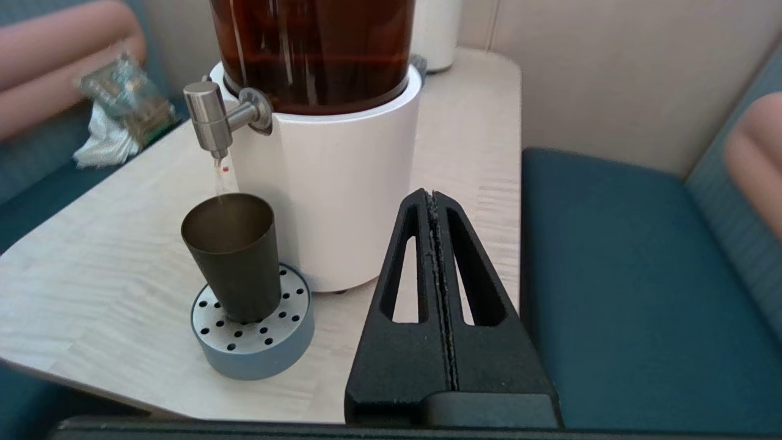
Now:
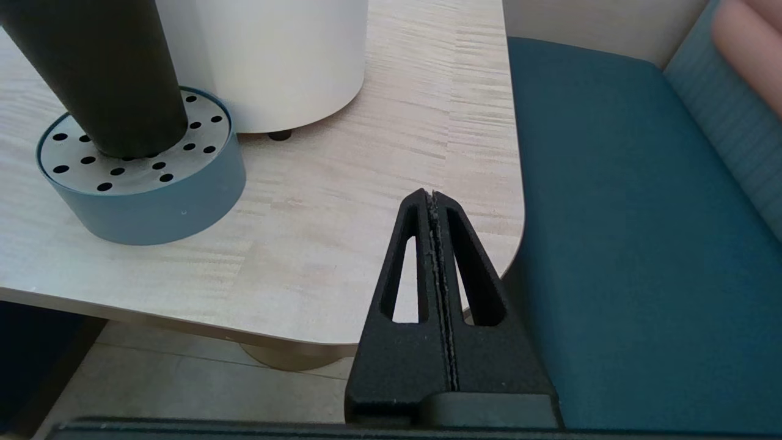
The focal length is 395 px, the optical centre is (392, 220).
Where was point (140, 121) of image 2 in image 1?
[257, 304]
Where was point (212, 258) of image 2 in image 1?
[290, 394]
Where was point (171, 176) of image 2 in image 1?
[271, 340]
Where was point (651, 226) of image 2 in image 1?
[661, 345]
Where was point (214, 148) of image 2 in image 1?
[298, 317]
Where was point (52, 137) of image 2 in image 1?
[199, 303]
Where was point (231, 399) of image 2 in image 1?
out of view
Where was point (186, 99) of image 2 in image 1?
[280, 274]
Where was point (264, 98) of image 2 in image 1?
[332, 272]
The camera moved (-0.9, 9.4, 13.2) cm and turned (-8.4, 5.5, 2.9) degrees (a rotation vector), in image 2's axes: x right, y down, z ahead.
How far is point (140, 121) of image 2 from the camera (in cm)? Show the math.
Same point in image 1: (257, 304)
Lens distortion: small
With the camera's turn undone = (257, 304) rotated by (8.4, -5.5, -2.9) degrees = (220, 255)
Parallax in y = 255 − 121 = 134 px
Pixels from centre = 255 − 220 = 35 px
Depth = (focal length × move down − pixels from centre × move ahead) ÷ parallax = (395 × 9.4 − 35 × 13.2) ÷ 134 = (3713 − 462) ÷ 134 = 3251 ÷ 134 = 24.3 cm
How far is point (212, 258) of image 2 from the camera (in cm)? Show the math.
Same point in image 1: (290, 394)
Lens distortion: small
With the camera's turn undone = (290, 394) rotated by (8.4, -5.5, -2.9) degrees = (262, 338)
Parallax in y = 338 − 258 = 80 px
Pixels from centre = 338 − 220 = 118 px
Depth = (focal length × move down − pixels from centre × move ahead) ÷ parallax = (395 × 9.4 − 118 × 13.2) ÷ 80 = (3713 − 1557.6) ÷ 80 = 2155.4 ÷ 80 = 26.9 cm
